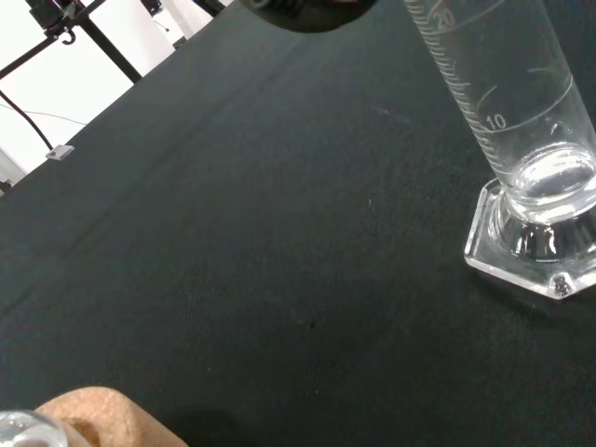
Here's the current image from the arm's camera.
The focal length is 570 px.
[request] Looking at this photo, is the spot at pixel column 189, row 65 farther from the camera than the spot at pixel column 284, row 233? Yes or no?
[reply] yes
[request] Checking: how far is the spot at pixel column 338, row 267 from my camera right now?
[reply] 0.207 metres
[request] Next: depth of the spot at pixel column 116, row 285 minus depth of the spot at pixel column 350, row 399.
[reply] 0.126 metres
